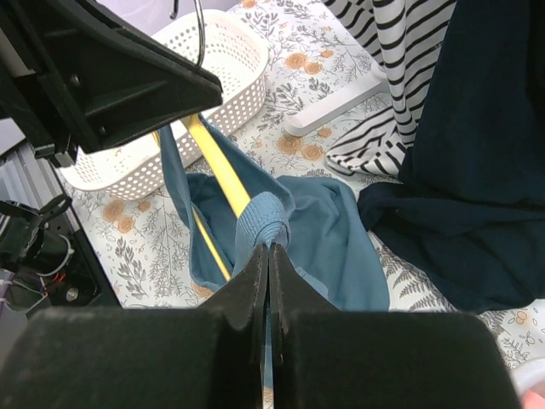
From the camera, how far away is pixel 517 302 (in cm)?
33.8

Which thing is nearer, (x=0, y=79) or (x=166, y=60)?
(x=0, y=79)

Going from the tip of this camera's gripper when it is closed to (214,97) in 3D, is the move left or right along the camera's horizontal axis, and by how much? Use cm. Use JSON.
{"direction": "left", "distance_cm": 3.5}

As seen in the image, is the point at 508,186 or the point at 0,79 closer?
the point at 0,79

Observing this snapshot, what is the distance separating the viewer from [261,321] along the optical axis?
6.5cm

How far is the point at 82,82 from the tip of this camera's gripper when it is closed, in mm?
131

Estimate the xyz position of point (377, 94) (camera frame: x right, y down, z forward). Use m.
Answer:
(0.163, -0.177, 0.518)

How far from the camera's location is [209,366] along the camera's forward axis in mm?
32

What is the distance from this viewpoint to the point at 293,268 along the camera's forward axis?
0.361 feet

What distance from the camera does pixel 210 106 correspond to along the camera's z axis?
211 mm

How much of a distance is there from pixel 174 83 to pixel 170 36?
1.577 ft

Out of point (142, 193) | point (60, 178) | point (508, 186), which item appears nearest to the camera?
point (508, 186)

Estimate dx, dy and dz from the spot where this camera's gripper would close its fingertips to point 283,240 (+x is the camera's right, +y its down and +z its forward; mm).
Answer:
(7, -4, 8)

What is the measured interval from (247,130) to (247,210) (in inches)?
16.27

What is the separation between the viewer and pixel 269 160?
0.51 meters

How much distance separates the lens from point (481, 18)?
0.719 feet

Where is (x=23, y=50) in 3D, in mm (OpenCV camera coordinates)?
(-110, -69, 146)

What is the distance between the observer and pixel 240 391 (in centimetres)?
5.6

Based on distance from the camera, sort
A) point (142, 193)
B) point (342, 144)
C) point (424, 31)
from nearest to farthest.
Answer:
point (424, 31), point (342, 144), point (142, 193)

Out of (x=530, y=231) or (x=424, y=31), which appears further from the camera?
(x=530, y=231)

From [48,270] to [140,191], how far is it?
174 millimetres

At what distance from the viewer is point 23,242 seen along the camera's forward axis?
16.71 inches

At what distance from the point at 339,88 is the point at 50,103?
1.502ft

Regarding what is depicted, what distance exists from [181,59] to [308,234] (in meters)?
0.27

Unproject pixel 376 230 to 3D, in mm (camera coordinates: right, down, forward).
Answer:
(129, 28, 414)

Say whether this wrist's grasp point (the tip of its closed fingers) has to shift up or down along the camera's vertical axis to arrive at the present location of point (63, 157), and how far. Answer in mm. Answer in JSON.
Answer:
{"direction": "up", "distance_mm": 46}

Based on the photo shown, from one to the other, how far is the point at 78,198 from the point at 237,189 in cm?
50.0
